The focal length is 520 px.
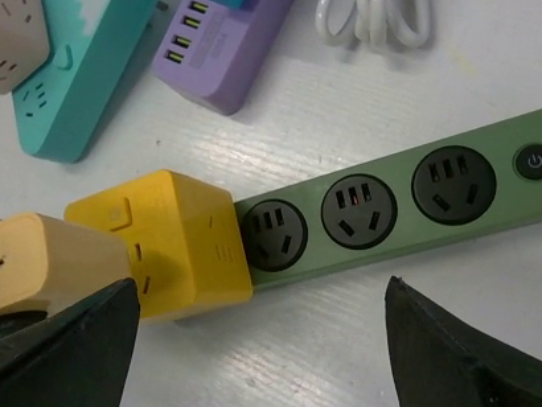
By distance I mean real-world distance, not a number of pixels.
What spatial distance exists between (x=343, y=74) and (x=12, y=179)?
0.798 ft

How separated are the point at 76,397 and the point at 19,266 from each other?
68 mm

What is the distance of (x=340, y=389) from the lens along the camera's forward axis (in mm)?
266

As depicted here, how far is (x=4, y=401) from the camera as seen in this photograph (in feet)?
0.255

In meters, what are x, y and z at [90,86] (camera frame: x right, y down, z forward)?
(-0.110, -0.071, 0.321)

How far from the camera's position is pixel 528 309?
0.241 metres

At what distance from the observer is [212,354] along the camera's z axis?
0.295 m

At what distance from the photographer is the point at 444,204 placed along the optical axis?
23.3cm

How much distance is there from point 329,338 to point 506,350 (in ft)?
0.609

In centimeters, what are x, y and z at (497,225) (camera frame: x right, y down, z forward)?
(10.1, 1.0, 22.8)

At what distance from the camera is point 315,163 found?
0.291 metres

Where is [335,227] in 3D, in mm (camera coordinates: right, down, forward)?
(31, 12, 249)

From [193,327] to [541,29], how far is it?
244mm

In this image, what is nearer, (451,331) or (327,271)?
(451,331)

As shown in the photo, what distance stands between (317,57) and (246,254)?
4.80 inches

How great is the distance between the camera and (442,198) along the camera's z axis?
9.21 inches

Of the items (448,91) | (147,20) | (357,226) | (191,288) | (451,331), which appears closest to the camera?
(451,331)

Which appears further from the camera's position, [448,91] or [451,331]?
[448,91]

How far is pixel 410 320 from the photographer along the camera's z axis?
0.388 feet

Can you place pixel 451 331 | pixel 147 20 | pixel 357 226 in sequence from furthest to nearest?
pixel 147 20 → pixel 357 226 → pixel 451 331

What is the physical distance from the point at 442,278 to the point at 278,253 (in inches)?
3.27

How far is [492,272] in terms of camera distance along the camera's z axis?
249 mm

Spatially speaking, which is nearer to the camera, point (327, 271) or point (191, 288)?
point (191, 288)
